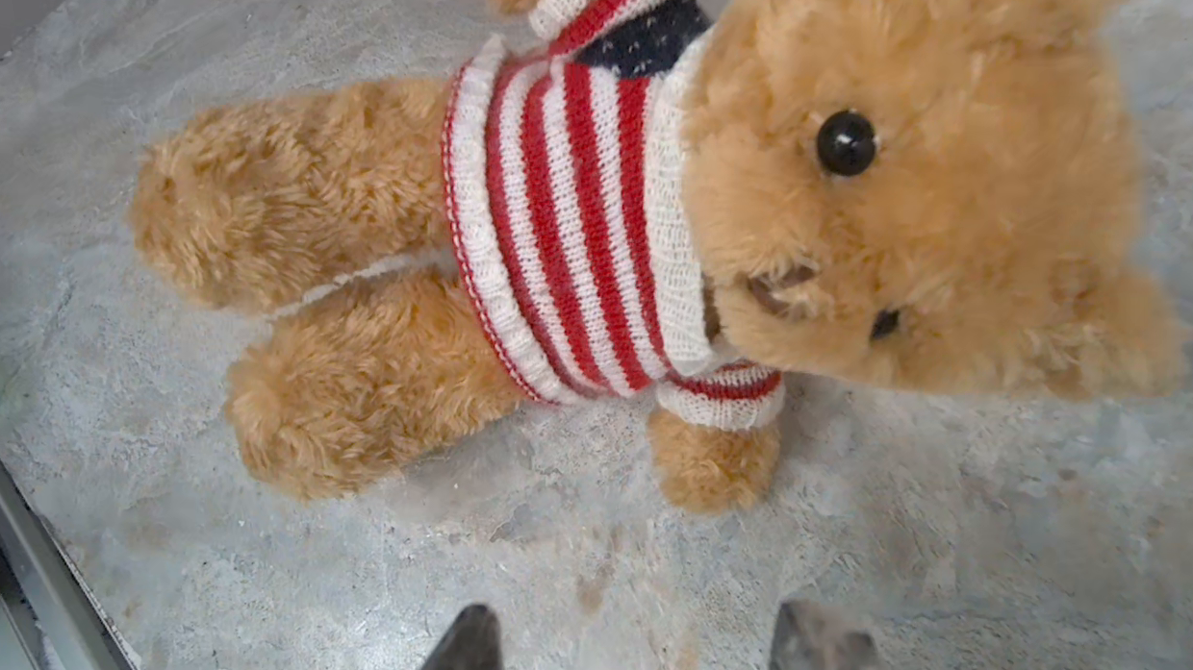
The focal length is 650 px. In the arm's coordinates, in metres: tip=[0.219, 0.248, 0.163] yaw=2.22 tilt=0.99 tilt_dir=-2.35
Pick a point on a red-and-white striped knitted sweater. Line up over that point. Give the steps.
Red-and-white striped knitted sweater: pixel (571, 210)
Where the gripper would land: (712, 650)
Offset right in the picture: about -0.017 m
Offset up in the picture: about 0.091 m
Picture right, in the arm's axes = (cos(yaw), sin(yaw)) = (cos(2.22), sin(2.22)) = (-0.605, 0.797)
Picture up, in the arm's axes = (-sin(yaw), cos(yaw)) = (-0.797, -0.605)
Move = offset right * picture right + offset up * picture up = -0.017 * (-0.605, 0.797) + 0.091 * (-0.797, -0.605) = (-0.062, -0.069) m
New position = tip + move = (0.219, 0.248) + (-0.062, -0.069) = (0.157, 0.179) m
Distance to move = sqrt((-0.062)^2 + (-0.069)^2) = 0.093 m
Already lined up (within 0.02 m)? 0.093 >= 0.02, so no
